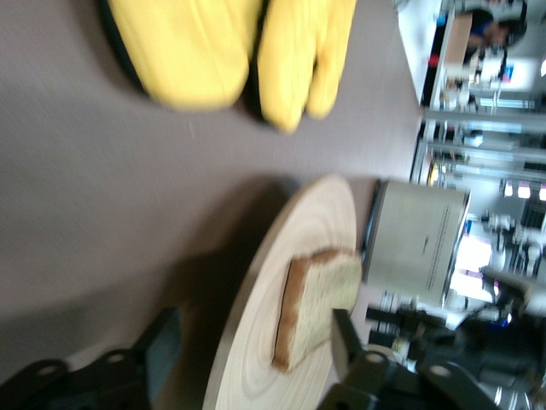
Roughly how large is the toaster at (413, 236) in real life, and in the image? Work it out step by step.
Real span ≈ 23.0 cm
Edges: (400, 294), (425, 186)
Span in pixels = √((425 - 400)² + (294 - 186)²) = 111 px
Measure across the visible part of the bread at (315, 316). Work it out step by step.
Real span ≈ 9.7 cm
Edges: (307, 354), (330, 248)
Span in pixels = √((330 - 307)² + (354 - 248)²) = 108 px
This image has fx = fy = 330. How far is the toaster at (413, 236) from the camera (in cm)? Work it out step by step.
Distance from the camera = focal length · real span / span in pixels = 330 · 23.0 / 111 = 68.4 cm
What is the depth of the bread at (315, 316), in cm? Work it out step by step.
Distance from the camera = focal length · real span / span in pixels = 330 · 9.7 / 108 = 29.6 cm
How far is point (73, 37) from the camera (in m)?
0.120
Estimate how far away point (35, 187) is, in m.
0.118
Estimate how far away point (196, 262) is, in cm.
21.0
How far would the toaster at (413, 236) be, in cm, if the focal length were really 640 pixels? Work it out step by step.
Distance from the camera = focal length · real span / span in pixels = 640 · 23.0 / 111 = 132.6 cm
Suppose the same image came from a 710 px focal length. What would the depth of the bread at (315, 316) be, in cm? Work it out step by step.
Distance from the camera = focal length · real span / span in pixels = 710 · 9.7 / 108 = 63.8 cm
